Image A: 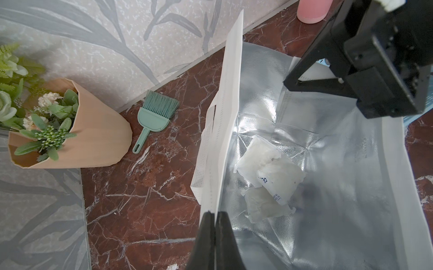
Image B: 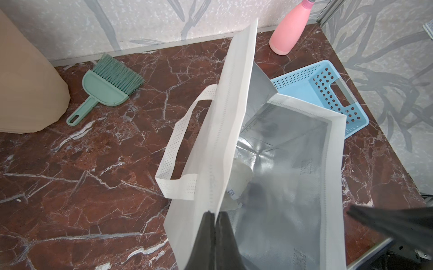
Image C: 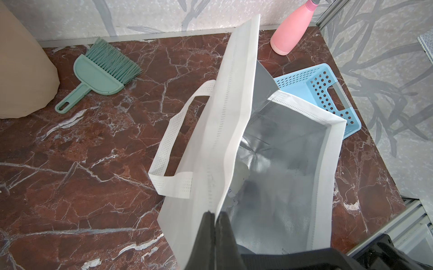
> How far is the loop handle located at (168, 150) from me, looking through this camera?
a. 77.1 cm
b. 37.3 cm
b
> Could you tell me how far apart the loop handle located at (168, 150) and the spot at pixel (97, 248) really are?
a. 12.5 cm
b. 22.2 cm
b
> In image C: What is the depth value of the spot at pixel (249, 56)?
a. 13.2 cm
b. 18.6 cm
a
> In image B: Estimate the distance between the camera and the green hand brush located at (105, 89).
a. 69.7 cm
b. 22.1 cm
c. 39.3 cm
c
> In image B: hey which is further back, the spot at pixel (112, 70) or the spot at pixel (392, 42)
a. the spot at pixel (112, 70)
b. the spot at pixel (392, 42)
b
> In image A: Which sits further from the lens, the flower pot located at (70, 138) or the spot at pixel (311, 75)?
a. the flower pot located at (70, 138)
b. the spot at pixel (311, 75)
a
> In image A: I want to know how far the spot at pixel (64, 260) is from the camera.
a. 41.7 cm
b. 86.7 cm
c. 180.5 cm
a
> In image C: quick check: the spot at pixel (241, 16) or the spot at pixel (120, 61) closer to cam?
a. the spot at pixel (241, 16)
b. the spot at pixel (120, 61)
b
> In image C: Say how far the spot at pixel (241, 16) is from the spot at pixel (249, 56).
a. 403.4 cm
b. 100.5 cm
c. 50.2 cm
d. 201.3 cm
c
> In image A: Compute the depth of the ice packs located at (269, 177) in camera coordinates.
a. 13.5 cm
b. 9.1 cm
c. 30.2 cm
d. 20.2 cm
c
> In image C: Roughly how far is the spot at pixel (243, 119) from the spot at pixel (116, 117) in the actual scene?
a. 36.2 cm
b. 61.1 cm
a
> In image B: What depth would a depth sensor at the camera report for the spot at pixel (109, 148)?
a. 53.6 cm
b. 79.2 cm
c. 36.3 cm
c
